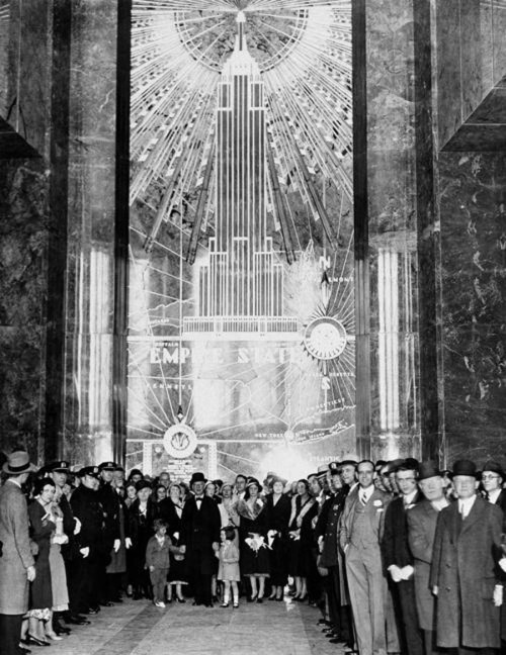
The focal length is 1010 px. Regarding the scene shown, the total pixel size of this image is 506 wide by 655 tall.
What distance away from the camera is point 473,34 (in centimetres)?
1181

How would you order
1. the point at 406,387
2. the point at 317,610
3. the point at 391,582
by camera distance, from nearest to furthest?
the point at 391,582 < the point at 317,610 < the point at 406,387

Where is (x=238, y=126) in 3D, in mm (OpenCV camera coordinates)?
(-229, -3137, 15719)

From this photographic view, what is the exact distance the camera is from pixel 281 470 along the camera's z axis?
14828 millimetres

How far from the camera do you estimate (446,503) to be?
24.6 feet

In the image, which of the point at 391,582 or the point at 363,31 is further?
the point at 363,31

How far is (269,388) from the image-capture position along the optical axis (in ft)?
49.3

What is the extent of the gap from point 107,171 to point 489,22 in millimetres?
6435

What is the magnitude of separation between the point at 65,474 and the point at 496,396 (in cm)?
595

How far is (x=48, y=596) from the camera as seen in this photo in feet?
29.1

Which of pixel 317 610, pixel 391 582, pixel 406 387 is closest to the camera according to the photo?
pixel 391 582

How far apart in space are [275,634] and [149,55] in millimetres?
9580

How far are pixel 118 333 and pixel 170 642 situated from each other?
641 centimetres

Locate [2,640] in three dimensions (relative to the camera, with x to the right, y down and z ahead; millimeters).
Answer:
(-1986, 2483, 7980)

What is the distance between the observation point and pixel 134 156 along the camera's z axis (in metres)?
15.6

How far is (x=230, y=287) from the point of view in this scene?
1531cm

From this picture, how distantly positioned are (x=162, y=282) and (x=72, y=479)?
4641 millimetres

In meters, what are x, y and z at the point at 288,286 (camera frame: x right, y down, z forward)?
(0.54, -0.62, 15.26)

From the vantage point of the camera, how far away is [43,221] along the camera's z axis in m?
14.1

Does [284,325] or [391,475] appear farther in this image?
[284,325]

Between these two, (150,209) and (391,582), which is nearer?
(391,582)

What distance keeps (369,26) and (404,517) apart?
984 cm

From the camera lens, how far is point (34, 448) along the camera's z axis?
13.7 metres
